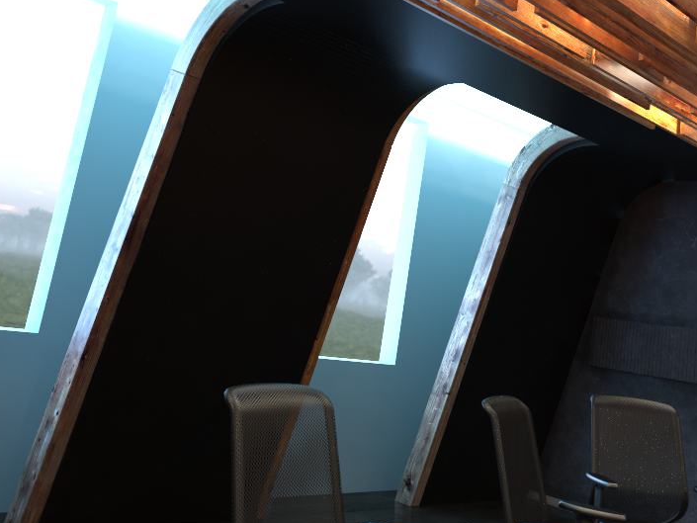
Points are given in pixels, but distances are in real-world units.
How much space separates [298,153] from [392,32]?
118cm

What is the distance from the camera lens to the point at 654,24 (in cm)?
367

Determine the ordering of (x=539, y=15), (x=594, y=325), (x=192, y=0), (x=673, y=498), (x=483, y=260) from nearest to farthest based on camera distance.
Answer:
(x=539, y=15)
(x=673, y=498)
(x=192, y=0)
(x=483, y=260)
(x=594, y=325)

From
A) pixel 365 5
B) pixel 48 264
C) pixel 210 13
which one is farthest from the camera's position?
pixel 48 264

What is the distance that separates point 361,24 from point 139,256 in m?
1.85

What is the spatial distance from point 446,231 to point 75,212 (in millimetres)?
3746

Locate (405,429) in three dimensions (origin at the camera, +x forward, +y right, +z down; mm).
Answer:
(8211, 524, 1474)

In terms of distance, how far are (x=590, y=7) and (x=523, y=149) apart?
11.9 ft

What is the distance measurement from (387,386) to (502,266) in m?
1.54

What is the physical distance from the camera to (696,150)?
21.3ft

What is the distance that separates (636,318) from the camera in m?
8.09

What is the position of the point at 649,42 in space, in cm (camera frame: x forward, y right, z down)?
(394, 143, -102)

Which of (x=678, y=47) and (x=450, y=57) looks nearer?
(x=678, y=47)

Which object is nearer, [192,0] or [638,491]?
[638,491]

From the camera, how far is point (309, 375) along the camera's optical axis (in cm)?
638

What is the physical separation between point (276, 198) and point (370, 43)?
1.21 m

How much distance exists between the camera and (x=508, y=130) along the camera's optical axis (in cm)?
901

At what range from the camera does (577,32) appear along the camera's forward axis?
154 inches

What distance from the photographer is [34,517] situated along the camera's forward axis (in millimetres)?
5371

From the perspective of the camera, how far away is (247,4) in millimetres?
4740

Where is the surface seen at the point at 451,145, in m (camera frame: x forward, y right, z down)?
(8.39, 1.00, -1.11)

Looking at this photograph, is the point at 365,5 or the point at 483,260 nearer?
the point at 365,5

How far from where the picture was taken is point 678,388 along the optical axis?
7741 millimetres
